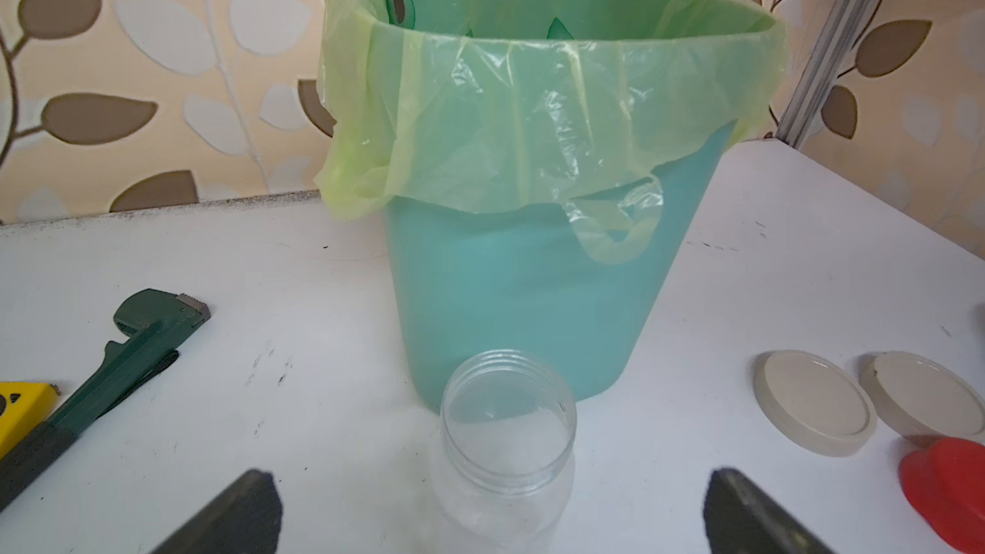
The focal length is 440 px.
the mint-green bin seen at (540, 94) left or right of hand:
right
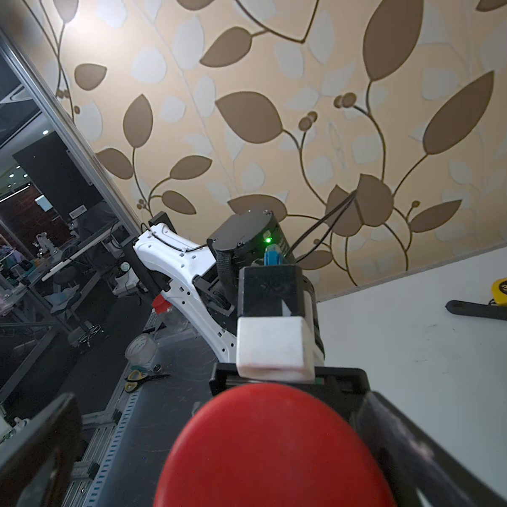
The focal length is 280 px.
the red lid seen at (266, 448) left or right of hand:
right
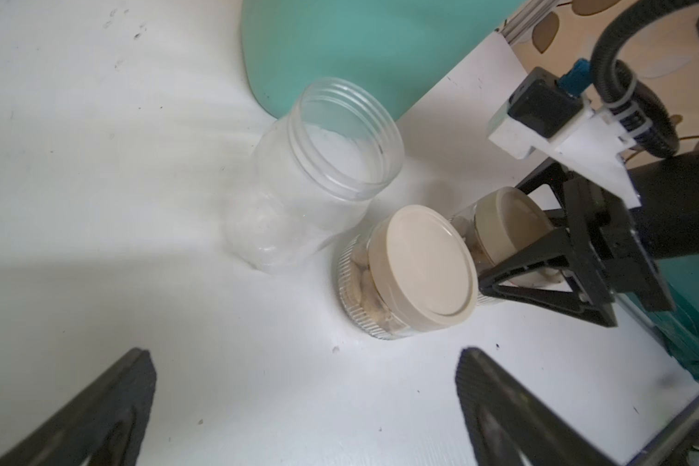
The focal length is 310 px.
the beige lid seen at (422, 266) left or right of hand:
right
